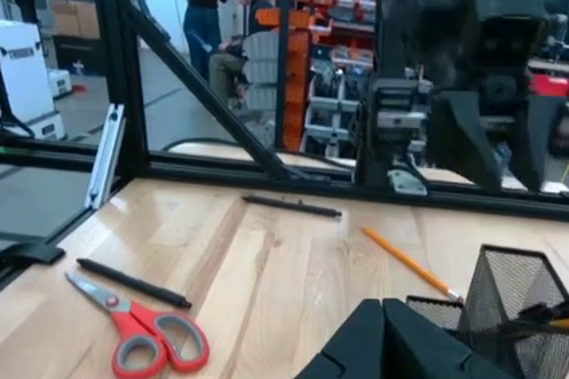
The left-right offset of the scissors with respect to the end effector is 177 mm to the left.
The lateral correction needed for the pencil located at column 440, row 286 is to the right.
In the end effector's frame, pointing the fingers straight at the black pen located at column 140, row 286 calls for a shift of 199 mm to the left and 130 mm down.
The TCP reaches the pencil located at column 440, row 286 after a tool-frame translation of 101 mm to the right, 156 mm down and 327 mm forward.
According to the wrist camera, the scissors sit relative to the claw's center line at 137 mm down.
